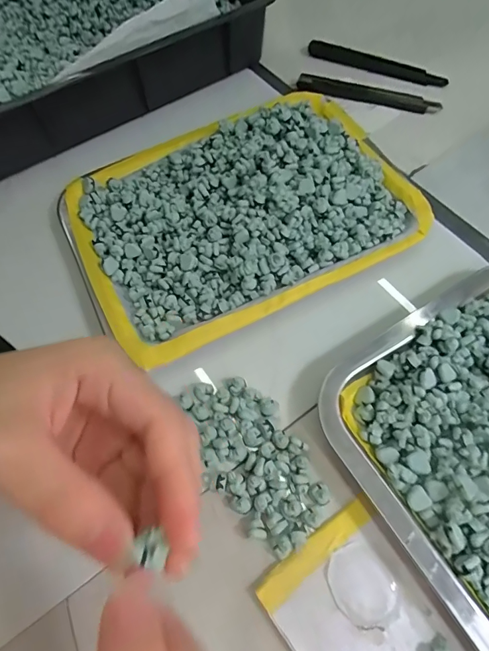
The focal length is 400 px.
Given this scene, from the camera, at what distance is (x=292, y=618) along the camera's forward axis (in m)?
0.21

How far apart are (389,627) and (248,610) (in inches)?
2.88

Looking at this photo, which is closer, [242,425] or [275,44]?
[242,425]

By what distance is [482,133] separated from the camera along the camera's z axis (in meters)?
0.37

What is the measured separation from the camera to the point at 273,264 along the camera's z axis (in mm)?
278

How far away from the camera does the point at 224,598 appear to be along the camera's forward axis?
0.22 m

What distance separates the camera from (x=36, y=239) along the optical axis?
1.297 feet

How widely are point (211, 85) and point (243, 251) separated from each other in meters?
0.24

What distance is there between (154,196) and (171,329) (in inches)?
4.71

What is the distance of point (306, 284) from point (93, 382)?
174mm

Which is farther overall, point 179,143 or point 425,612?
point 179,143

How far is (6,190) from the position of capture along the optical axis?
1.204ft

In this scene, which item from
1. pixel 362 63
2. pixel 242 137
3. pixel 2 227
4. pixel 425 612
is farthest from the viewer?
pixel 362 63

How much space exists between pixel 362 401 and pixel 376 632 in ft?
0.39

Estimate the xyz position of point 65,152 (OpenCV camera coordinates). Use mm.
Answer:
(-168, -163, 381)

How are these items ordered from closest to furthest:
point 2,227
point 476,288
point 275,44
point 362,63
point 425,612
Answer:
point 425,612 → point 476,288 → point 2,227 → point 362,63 → point 275,44

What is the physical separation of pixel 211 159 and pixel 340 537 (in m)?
0.28

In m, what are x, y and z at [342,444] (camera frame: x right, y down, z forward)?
(0.056, 0.068, 0.231)

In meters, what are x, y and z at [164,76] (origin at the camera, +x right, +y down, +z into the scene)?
(-0.074, -0.231, 0.375)

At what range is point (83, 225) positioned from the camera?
1.052 ft

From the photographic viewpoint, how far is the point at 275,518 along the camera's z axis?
22.6cm

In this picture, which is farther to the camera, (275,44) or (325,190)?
(275,44)

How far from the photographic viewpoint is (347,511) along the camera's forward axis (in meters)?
0.23
